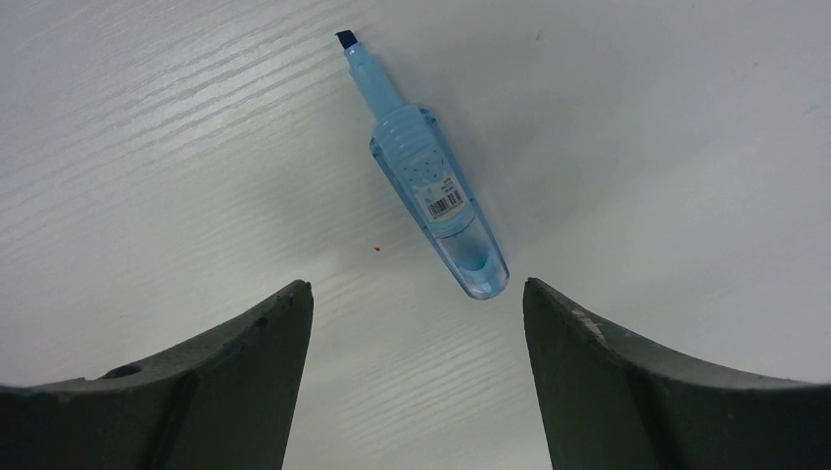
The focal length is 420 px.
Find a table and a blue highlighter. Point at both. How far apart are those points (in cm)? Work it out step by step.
Table: pixel (148, 147), depth ≈ 15.1 cm
Blue highlighter: pixel (436, 187), depth ≈ 15.7 cm
Gap across the image ≈ 10.5 cm
Depth gap = 15.7 − 15.1 = 0.6 cm
Distance = √(gap across the image² + depth gap²) = √(10.5² + 0.6²) = 10.5 cm
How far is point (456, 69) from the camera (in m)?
0.16
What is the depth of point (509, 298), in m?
0.19
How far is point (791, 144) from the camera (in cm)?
18.7
